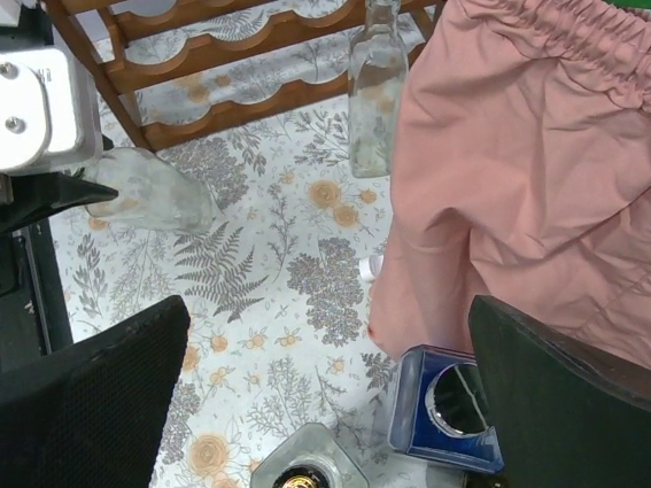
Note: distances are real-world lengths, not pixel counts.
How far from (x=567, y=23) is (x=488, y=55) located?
0.042 m

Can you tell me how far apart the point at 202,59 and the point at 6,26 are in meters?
0.395

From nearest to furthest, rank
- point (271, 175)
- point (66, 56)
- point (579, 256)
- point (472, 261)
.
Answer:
point (66, 56), point (579, 256), point (472, 261), point (271, 175)

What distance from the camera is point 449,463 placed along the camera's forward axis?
25.9 centimetres

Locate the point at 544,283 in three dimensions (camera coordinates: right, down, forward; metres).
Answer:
(0.164, 0.029, 0.367)

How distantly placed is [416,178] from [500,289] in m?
0.122

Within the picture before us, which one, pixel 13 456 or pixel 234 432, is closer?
pixel 13 456

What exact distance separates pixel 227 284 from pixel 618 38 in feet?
1.525

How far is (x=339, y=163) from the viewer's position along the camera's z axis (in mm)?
646

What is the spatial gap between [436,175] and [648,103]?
4.91 inches

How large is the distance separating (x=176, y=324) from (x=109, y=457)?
45mm

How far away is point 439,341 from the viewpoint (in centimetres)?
43.4

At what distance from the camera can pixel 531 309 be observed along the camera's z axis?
0.384 m

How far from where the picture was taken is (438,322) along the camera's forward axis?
0.412 meters

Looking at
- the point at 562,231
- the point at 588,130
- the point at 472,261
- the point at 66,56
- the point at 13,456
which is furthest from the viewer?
the point at 472,261

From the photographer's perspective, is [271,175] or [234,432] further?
[271,175]

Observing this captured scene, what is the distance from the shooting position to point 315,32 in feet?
1.878

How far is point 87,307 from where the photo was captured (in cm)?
58.3

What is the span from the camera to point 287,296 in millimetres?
579

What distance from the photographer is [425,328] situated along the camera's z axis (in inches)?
17.12

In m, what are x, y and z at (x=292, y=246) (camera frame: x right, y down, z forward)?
(-0.040, 0.003, 0.604)

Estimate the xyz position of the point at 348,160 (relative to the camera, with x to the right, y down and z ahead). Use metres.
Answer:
(0.030, -0.109, 0.649)

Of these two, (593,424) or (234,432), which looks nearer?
(593,424)
